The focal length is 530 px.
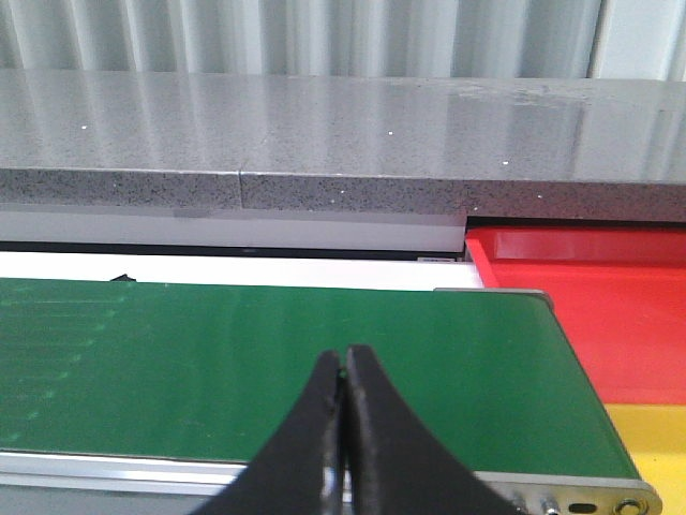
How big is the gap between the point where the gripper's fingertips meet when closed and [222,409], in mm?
164

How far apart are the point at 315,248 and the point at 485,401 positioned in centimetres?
31.2

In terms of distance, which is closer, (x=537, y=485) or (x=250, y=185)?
(x=537, y=485)

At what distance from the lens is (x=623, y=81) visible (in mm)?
941

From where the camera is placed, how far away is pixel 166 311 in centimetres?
33.6

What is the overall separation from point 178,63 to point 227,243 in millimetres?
702

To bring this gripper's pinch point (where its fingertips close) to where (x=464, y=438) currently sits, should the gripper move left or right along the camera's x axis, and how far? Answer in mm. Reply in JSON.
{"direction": "right", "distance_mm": 55}

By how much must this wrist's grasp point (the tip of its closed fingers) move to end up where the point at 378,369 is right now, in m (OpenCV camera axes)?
(0.004, -0.008, -0.016)

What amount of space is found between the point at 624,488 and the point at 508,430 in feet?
0.165

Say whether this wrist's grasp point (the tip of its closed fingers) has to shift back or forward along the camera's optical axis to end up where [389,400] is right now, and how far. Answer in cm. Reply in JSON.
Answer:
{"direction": "back", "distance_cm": 2.8}

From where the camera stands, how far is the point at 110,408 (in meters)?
0.262

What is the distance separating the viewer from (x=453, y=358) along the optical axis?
0.296 metres

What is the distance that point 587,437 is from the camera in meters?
0.246

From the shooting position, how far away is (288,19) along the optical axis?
1.063 meters

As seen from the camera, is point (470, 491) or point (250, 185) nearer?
point (470, 491)

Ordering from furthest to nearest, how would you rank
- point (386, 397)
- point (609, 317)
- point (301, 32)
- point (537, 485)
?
point (301, 32), point (609, 317), point (537, 485), point (386, 397)

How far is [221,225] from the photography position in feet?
1.782

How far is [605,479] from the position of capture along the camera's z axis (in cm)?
22.5

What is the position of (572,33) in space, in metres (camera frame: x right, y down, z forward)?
(0.414, -0.374, 0.945)

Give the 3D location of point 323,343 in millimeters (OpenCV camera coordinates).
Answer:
(-10, 58, 307)

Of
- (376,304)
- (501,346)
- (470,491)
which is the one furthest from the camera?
(376,304)

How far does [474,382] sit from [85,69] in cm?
111.7

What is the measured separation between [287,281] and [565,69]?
29.22 inches

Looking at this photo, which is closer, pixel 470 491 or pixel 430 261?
pixel 470 491

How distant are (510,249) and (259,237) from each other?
25.5 centimetres

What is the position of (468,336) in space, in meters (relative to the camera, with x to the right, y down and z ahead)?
(0.077, 0.054, 0.314)

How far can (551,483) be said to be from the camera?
0.731 ft
